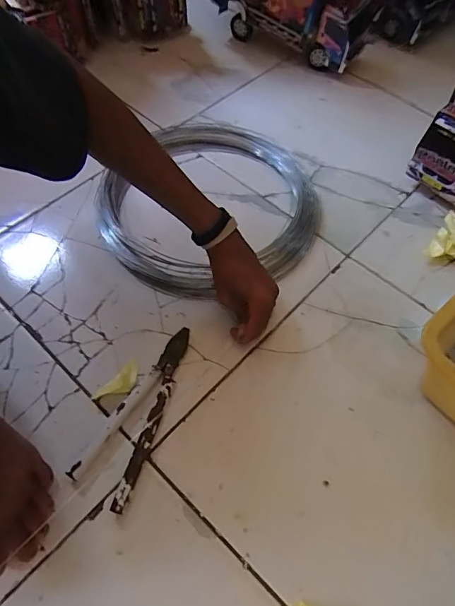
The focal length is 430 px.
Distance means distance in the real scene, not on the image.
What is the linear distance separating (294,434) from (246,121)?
0.55 m

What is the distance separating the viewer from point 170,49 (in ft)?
2.91

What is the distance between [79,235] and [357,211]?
433 mm

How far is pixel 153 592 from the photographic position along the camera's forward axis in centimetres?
42.2

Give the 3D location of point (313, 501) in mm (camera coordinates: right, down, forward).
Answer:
(94, 216, 468)

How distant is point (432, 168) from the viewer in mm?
657

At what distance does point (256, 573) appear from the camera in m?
0.43

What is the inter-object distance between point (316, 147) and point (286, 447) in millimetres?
506

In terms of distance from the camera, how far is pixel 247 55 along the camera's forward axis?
89.4 centimetres

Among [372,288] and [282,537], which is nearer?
[282,537]

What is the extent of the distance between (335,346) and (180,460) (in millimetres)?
240

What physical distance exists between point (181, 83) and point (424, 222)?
0.50 meters

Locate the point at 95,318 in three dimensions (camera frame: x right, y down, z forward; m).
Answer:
(-0.177, 0.020, 0.573)

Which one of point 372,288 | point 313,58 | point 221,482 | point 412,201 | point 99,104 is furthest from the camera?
point 313,58

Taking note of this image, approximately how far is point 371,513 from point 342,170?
52.6 cm

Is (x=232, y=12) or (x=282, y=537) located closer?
(x=282, y=537)

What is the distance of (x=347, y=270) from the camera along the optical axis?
2.068ft

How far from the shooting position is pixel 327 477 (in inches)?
18.92

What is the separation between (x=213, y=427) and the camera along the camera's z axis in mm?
509

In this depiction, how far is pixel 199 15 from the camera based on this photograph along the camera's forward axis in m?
0.91

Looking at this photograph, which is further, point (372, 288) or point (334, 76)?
point (334, 76)

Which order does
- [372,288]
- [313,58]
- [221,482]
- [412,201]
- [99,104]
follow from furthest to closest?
[313,58] → [412,201] → [372,288] → [221,482] → [99,104]

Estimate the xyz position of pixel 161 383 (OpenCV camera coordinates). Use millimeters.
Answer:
(-79, 97, 515)
